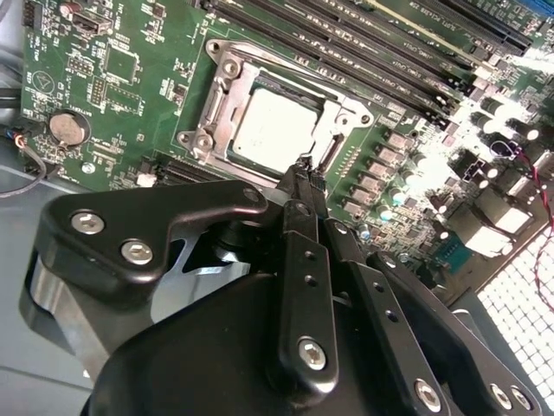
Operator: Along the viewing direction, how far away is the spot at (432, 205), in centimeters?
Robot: Looks like 23.3 centimeters.
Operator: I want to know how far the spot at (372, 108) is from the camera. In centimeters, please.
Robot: I'd say 19.9 centimeters.
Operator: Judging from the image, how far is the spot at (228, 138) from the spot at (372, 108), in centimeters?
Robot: Just about 8.6 centimeters.
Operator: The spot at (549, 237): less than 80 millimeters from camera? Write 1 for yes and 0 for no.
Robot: 0
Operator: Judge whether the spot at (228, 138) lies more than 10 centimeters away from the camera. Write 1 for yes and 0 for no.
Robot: 1
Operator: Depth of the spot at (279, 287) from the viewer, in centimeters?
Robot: About 8.0 centimeters.
